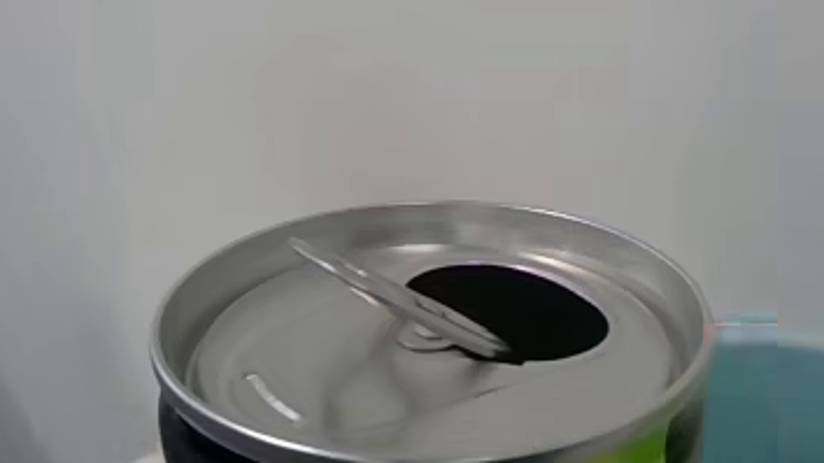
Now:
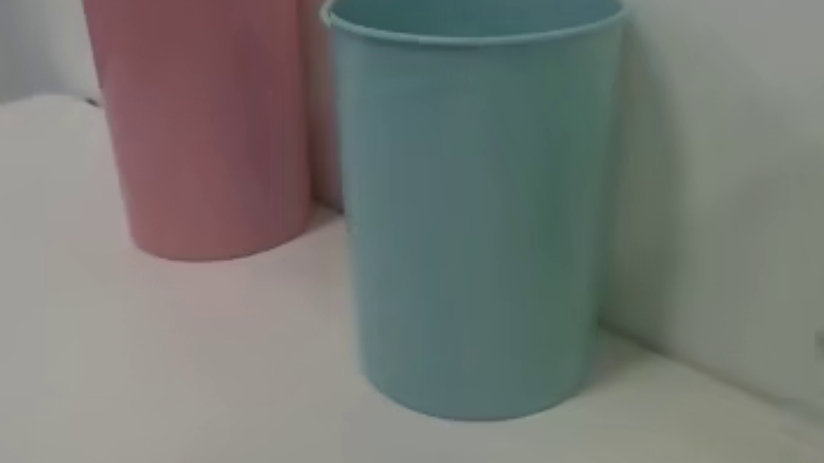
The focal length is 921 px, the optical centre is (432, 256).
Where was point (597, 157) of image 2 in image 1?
out of view
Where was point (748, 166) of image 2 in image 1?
out of view
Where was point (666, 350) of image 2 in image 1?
out of view
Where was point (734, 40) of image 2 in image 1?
out of view
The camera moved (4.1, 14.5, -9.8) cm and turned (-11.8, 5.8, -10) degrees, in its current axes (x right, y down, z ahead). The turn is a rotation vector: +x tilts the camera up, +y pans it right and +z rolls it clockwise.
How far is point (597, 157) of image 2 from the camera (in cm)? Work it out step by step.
Match in image 1: out of view, so can't triangulate
Estimated depth ≈ 48.3 cm
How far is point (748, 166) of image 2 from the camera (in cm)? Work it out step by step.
Match in image 1: out of view, so can't triangulate
Estimated depth ≈ 49.9 cm
